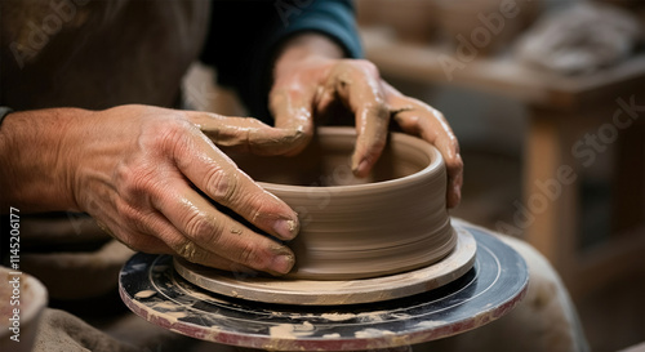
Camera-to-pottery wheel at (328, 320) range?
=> 909mm
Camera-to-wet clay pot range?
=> 942mm
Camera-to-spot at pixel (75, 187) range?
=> 1017mm
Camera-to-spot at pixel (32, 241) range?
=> 1149mm
